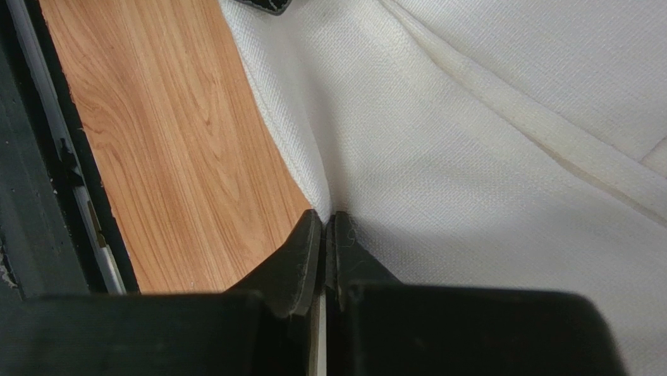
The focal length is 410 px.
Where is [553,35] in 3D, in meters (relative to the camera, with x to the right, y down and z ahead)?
(0.063, -0.043, 0.115)

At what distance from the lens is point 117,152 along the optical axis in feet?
0.659

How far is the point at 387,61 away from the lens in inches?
5.28

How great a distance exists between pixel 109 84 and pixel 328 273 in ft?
0.539

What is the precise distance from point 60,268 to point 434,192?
8.82 inches

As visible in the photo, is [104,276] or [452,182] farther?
[104,276]

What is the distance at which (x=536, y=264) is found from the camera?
0.421 ft

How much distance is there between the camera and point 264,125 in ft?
0.532

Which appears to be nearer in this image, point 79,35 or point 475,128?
point 475,128

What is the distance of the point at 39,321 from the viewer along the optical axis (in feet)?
0.107

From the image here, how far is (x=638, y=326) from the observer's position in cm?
12.0

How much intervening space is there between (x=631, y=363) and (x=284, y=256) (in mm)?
108

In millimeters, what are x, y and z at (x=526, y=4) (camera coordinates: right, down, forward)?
(56, -53, 116)

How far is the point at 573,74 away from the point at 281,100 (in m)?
0.087

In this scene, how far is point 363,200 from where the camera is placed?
14.5cm

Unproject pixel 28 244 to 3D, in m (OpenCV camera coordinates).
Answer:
(-0.186, 0.035, 0.243)

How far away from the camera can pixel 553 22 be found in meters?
0.115

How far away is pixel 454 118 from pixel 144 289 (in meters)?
0.177

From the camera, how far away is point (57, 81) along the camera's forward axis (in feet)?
0.739

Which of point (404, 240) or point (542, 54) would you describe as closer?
point (542, 54)

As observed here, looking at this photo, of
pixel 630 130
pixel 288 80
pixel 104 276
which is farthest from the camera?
pixel 104 276

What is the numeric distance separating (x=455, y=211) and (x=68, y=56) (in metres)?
0.204

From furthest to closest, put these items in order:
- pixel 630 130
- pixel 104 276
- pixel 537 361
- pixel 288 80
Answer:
1. pixel 104 276
2. pixel 288 80
3. pixel 630 130
4. pixel 537 361
